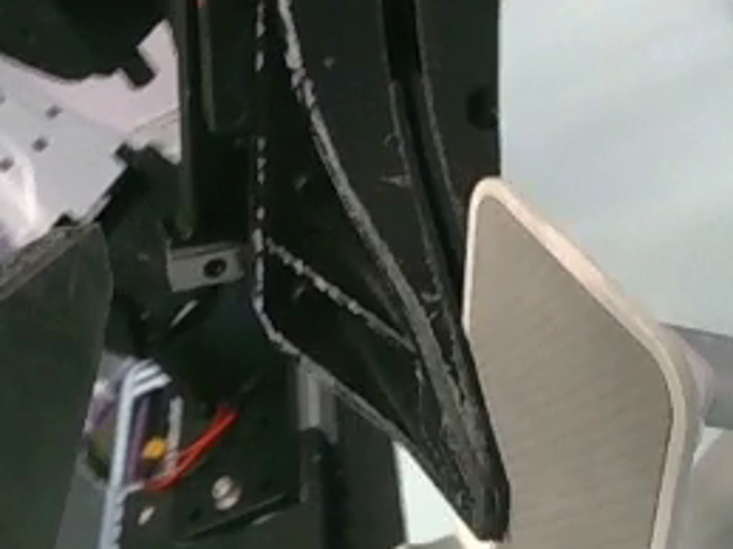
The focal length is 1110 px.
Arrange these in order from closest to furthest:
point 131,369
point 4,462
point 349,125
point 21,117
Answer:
point 4,462, point 349,125, point 21,117, point 131,369

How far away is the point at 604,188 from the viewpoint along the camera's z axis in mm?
599

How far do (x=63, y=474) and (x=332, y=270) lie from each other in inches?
4.44

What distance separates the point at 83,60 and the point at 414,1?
6.21 inches

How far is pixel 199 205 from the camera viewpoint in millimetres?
264

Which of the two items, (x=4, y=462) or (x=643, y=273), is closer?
(x=4, y=462)

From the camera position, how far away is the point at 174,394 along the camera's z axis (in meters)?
0.661

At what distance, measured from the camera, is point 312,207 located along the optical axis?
244 mm

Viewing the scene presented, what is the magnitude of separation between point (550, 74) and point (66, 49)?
0.406m

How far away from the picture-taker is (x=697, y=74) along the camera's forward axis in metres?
0.620

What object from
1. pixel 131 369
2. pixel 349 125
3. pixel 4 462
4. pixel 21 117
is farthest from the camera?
pixel 131 369

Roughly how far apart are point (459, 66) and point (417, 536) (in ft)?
1.085

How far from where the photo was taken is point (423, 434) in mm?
230

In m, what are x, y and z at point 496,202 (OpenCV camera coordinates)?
(0.023, -0.013, 0.196)

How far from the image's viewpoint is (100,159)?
538mm

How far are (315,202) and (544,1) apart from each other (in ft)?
1.797

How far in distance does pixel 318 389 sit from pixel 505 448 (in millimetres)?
400

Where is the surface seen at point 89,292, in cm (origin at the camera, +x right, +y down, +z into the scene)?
(-3.5, 0.2, 14.6)

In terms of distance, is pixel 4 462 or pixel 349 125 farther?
pixel 349 125

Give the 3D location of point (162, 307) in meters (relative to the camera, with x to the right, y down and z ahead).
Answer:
(-0.099, 0.014, 0.557)

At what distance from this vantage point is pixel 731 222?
1.772 feet

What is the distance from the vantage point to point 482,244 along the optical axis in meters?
0.205

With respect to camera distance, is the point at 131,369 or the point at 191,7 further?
the point at 131,369
